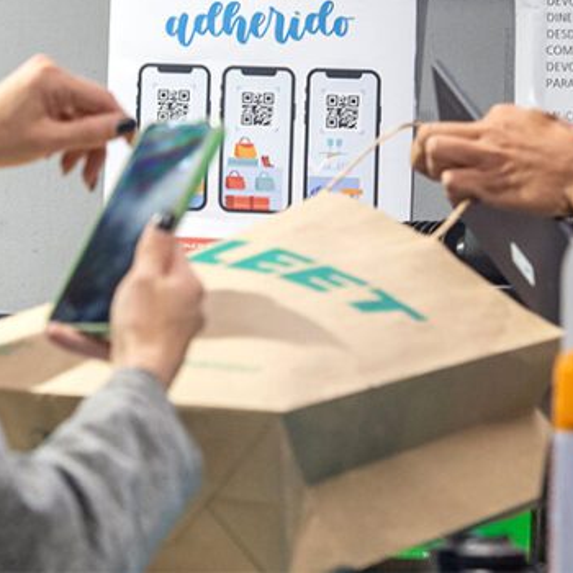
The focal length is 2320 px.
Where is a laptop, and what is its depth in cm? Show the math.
Location: (509, 228)
Edge pixels: (434, 64), (559, 320)
Span in the image = √((559 − 434)² + (320 − 64)²) = 285 px
Actual span ≈ 20.0 cm
Distance = focal length × actual span / span in the image = 2320 × 20.0 / 285 = 162.8 cm
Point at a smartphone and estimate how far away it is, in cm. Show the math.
Location: (131, 213)
Edge pixels: (67, 321), (195, 123)
Span in the image = √((195 − 67)² + (321 − 123)²) = 236 px
Actual span ≈ 14.1 cm
Distance = focal length × actual span / span in the image = 2320 × 14.1 / 236 = 138.6 cm
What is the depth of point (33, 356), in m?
1.378
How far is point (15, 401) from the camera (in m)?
1.352
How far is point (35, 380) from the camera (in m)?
1.356
